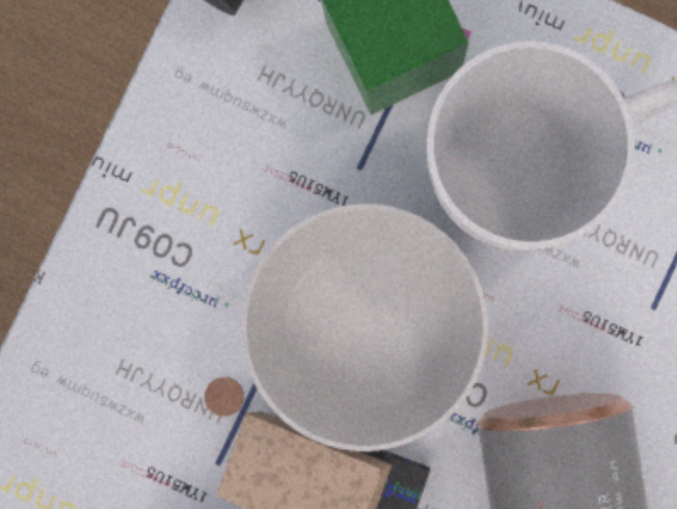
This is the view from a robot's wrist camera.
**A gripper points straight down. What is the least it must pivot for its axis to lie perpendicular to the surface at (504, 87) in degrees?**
82 deg

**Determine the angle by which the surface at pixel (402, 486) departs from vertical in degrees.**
90 deg

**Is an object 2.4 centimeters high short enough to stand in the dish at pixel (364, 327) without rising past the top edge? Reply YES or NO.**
YES

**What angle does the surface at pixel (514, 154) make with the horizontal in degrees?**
0 deg

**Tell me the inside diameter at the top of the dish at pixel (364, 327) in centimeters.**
11.0 centimeters

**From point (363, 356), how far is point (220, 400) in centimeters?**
7.8 centimeters

